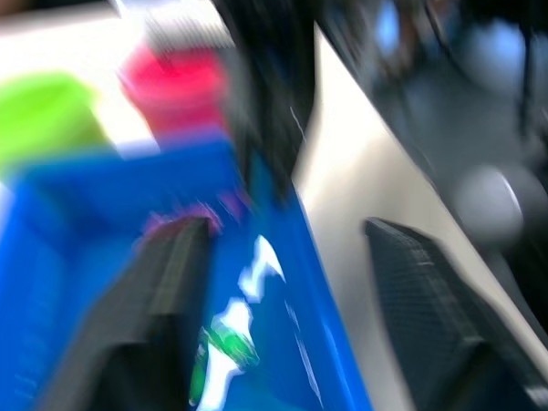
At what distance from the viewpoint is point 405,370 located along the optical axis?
71 millimetres

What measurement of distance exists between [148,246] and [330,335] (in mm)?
112

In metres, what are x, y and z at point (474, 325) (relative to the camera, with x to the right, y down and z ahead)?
(0.033, 0.020, 0.058)

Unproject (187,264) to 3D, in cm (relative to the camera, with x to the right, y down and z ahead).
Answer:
(-1.6, 1.1, 6.7)

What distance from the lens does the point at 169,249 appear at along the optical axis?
70mm

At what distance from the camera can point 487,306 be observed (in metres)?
0.062

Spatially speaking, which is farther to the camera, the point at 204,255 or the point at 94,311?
the point at 204,255

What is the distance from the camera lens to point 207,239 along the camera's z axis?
0.277 feet

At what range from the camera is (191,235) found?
75 mm

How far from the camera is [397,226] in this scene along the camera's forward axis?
8.7 cm

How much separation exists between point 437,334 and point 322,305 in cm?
10.8

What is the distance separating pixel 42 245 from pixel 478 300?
0.252 m

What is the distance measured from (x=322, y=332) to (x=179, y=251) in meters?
0.114

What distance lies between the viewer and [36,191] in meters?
0.237

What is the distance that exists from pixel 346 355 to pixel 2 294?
7.13 inches

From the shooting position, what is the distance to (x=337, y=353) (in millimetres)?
153

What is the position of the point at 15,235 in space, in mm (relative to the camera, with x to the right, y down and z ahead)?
(-155, 18, 213)

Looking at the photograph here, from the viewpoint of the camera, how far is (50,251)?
0.775ft
